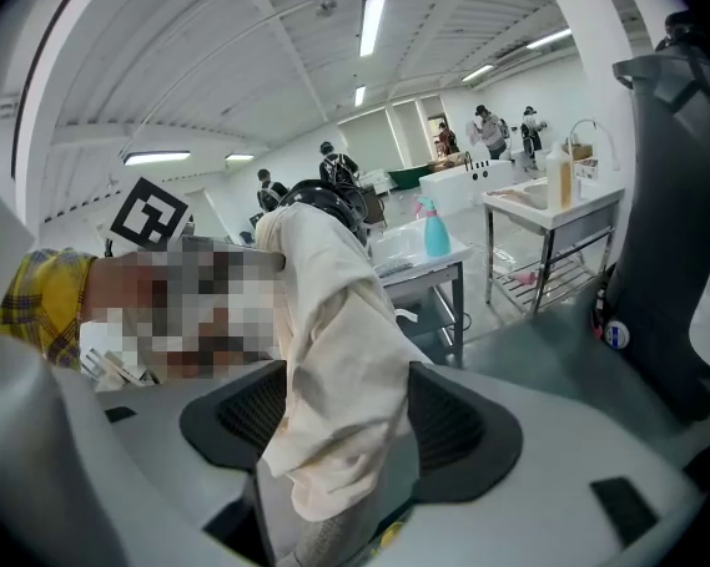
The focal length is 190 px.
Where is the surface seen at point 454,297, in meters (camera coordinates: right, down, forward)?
(0.376, 0.054, 0.673)

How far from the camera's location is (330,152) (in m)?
2.345

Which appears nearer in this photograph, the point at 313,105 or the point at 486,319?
the point at 486,319

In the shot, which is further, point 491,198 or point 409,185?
point 409,185

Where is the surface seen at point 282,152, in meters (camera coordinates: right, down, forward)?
(-1.898, -3.481, 4.137)

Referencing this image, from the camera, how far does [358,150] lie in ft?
14.992

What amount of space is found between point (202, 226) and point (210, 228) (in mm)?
232

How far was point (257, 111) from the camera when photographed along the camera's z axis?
2350mm

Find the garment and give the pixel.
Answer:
[328, 323]

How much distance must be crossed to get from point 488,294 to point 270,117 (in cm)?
459.3

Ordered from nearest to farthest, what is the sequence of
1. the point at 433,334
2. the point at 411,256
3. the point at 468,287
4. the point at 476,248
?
the point at 411,256
the point at 433,334
the point at 468,287
the point at 476,248

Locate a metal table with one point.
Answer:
[554,218]

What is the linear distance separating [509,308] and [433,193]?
2.204 meters

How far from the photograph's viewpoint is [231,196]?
14.764 ft

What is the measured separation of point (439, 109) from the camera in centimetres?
393.9

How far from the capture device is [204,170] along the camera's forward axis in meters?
3.419

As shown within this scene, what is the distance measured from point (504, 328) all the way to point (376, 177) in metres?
4.943

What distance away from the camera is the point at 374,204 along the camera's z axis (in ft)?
9.728

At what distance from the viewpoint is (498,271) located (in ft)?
4.829
